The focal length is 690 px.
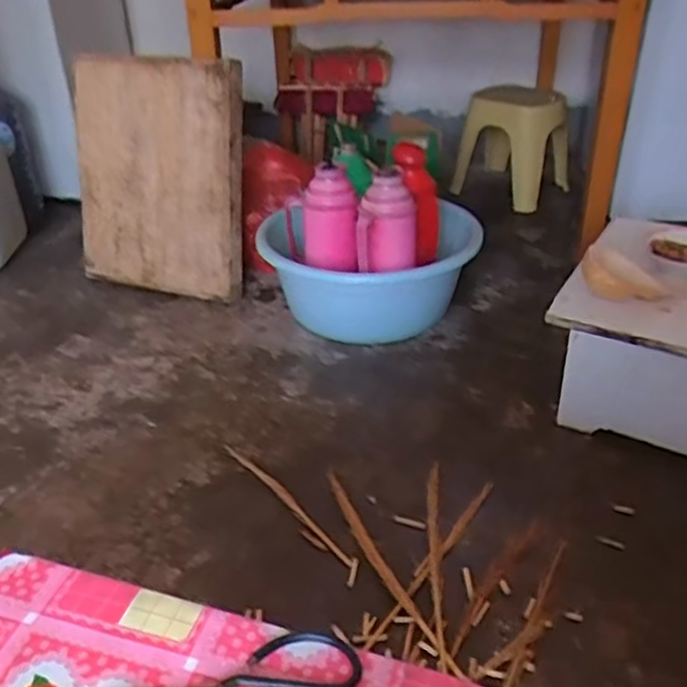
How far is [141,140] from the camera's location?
1621 millimetres

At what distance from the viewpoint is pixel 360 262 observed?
4.883 feet

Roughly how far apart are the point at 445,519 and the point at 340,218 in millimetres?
679

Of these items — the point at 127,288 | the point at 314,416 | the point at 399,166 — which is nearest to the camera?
the point at 314,416

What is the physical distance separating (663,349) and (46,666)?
36.07 inches

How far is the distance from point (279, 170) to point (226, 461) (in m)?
0.800

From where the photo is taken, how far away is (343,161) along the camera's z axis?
4.861ft

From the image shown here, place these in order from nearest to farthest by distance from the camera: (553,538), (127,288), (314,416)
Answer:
1. (553,538)
2. (314,416)
3. (127,288)

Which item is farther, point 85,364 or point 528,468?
point 85,364

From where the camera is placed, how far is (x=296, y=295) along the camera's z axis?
148.0cm

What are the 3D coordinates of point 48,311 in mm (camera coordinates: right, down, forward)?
(-720, -78, 1677)

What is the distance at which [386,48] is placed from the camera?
91.03 inches

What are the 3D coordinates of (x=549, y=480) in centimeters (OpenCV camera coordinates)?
(33.9, 22.5, 113.0)

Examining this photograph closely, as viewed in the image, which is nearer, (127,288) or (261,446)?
(261,446)

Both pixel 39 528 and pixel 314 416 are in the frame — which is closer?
pixel 39 528

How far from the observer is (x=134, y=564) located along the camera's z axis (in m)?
1.005

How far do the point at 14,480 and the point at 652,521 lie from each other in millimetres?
1038

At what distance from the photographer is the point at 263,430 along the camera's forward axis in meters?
1.266

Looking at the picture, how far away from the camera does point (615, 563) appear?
99.8 cm

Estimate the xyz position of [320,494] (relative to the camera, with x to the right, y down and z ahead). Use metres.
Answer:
(-0.037, 0.245, 1.116)

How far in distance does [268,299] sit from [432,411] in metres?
0.594

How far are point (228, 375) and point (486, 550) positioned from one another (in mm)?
655

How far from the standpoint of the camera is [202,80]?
4.951 ft
